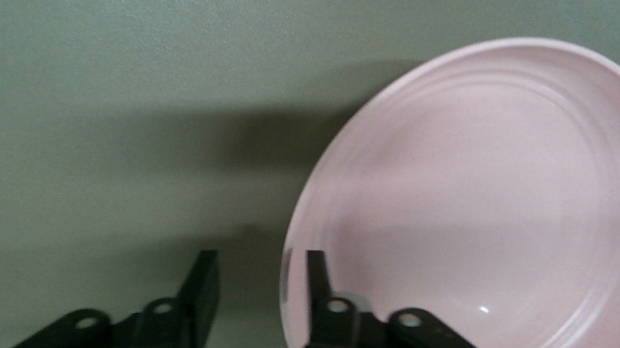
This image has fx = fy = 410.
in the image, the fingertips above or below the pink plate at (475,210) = below
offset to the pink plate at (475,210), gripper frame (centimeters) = right by 11, up by 1 and forward by 5
